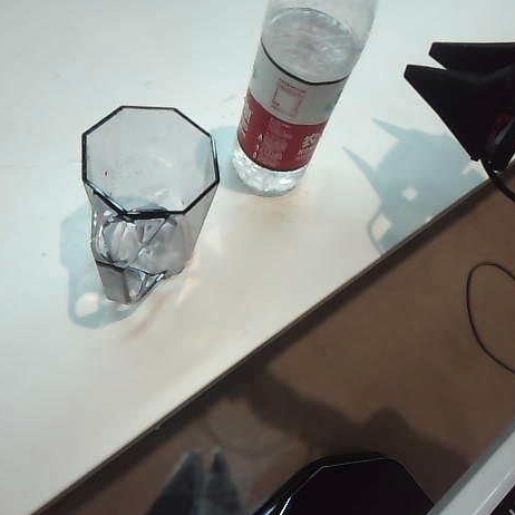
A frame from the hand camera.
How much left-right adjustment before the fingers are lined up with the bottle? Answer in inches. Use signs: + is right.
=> +1.3
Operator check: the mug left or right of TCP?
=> left
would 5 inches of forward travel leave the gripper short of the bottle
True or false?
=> true
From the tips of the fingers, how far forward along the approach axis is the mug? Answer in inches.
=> 12.2
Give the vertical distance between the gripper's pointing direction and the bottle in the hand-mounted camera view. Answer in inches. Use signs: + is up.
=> +0.6
